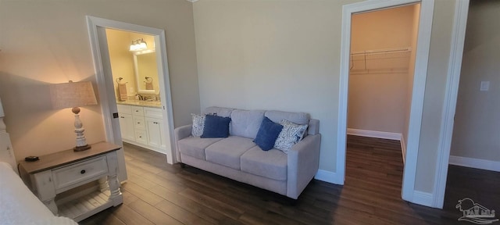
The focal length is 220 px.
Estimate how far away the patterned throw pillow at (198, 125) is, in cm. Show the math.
Edges: (198, 114), (197, 136)
Physical size ≈ 32.7 cm
Size in the image = √((198 - 197)² + (136 - 114)²) = 22 px
Depth = focal length · physical size / size in the image = 220 · 32.7 / 22 = 327.0 cm
